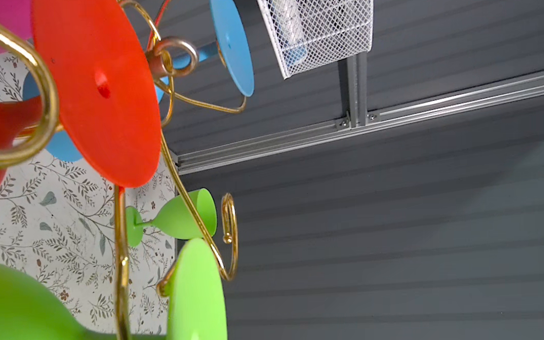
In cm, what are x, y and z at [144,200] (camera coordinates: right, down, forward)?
(-27.0, 6.1, 68.6)

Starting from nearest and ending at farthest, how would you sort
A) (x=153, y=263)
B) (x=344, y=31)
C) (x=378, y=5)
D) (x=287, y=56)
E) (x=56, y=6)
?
(x=56, y=6)
(x=344, y=31)
(x=287, y=56)
(x=378, y=5)
(x=153, y=263)

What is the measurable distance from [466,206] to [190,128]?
0.585 meters

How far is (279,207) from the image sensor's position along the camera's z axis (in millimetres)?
851

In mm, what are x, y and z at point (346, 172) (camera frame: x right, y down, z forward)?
(157, 7, 846)

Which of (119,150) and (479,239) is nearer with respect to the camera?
(119,150)

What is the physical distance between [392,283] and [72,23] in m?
0.756

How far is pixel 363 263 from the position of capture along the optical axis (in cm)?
77.2

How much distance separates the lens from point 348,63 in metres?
0.663

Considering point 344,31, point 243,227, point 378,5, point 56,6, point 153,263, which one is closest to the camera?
point 56,6

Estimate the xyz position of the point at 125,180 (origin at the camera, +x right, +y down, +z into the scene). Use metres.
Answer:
(-0.050, 0.003, 0.110)

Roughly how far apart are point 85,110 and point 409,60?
70.1cm

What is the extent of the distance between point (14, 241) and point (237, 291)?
1.725ft

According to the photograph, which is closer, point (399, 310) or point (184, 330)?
point (184, 330)

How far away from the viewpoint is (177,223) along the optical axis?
1.872ft

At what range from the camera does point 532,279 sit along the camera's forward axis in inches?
28.03

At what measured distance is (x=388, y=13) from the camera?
59.9 centimetres

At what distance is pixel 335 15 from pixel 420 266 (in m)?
0.526

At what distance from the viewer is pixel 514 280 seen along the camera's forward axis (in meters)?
0.716

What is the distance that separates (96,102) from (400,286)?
745mm

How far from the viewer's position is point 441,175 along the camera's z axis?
80.4 cm

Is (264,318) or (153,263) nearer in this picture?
(153,263)

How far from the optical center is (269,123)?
846mm
